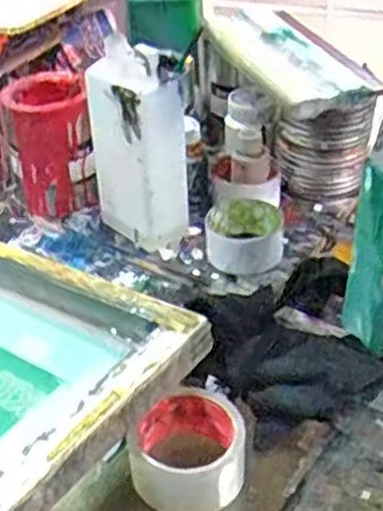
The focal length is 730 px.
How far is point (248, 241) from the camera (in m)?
0.778
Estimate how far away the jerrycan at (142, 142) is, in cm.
80.7
